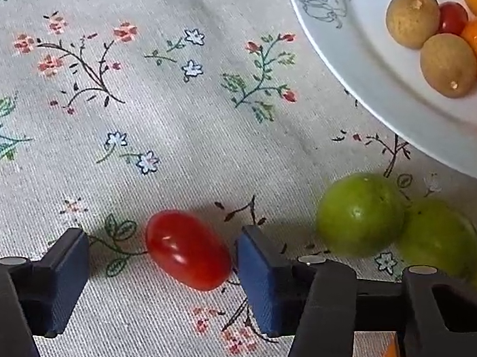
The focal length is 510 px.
How wide is the red cherry tomato seen at (182, 243), for grasping purposes? Round it.
=> around 2 centimeters
Along its longest axis, how long is the red cherry tomato seen at (182, 243)? Round it.
=> around 3 centimeters
Checking: how far is the red cherry tomato seen at (182, 243) from my camera right now? Round it.
=> around 16 centimeters
